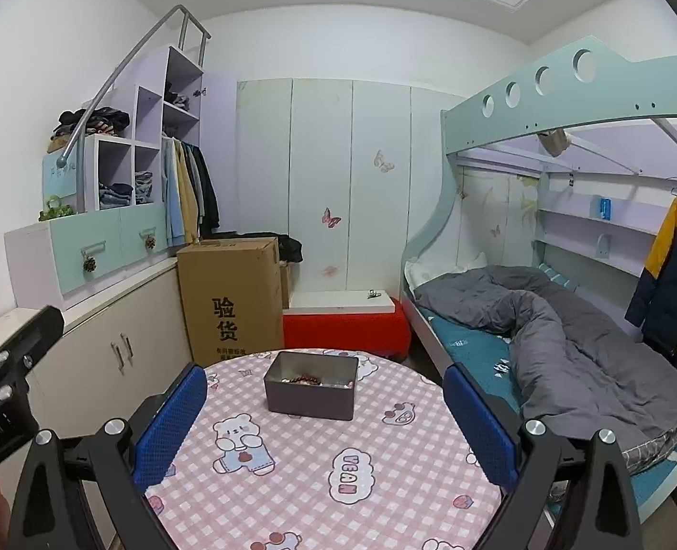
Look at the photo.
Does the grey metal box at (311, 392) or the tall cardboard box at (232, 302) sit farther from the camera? the tall cardboard box
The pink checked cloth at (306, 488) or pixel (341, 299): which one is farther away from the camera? pixel (341, 299)
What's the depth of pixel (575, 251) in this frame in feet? approx. 5.0 feet
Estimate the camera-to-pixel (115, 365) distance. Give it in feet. approx. 2.4 feet
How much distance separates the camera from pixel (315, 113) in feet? approx. 5.6 feet
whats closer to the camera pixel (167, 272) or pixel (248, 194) pixel (167, 272)
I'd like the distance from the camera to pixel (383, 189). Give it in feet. approx. 6.2 feet
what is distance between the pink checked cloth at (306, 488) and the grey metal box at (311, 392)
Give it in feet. approx. 0.5 feet
